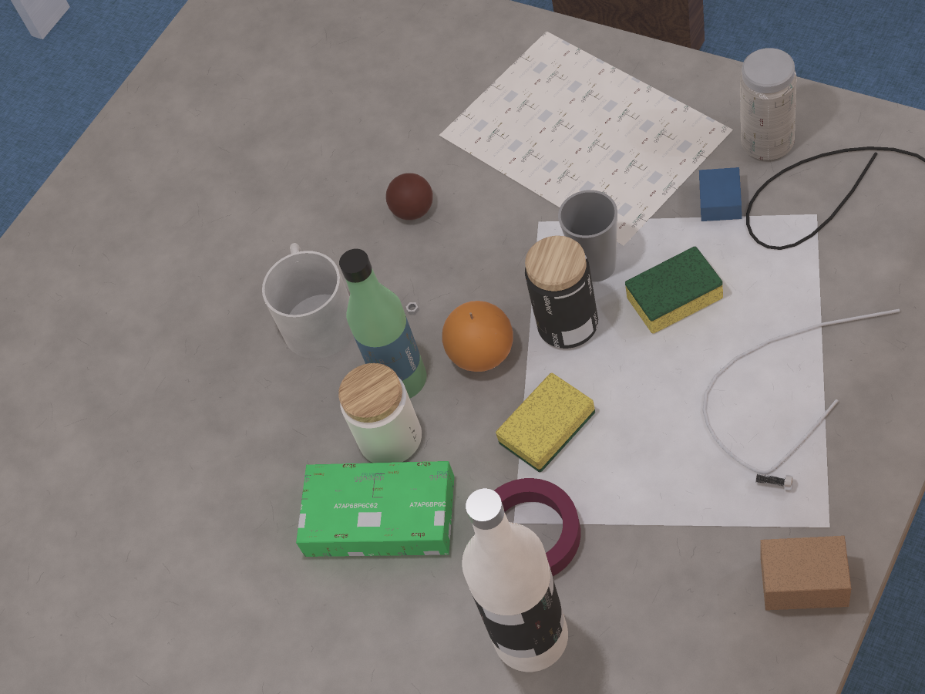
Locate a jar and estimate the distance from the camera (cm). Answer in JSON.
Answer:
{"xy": [561, 291], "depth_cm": 154.5}

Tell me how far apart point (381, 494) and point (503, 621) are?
10.07 inches

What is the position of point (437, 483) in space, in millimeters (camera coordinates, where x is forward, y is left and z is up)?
(1536, 26, -144)

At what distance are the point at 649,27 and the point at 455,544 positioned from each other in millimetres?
1762

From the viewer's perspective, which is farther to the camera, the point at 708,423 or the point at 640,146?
the point at 640,146

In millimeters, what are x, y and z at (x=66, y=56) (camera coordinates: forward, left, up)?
(3384, 916, 672)

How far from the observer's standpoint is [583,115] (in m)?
1.82

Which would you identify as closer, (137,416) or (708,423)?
(708,423)

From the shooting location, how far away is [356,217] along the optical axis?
1.79 meters

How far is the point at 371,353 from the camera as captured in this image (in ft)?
5.12

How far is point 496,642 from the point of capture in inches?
55.62

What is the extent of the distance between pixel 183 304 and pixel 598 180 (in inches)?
20.58

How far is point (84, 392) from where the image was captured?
1.72 m

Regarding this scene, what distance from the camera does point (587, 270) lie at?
1.56 m

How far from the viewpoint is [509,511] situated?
1.55 m

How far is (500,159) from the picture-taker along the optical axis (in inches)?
70.92

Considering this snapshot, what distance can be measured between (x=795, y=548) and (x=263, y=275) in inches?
28.39
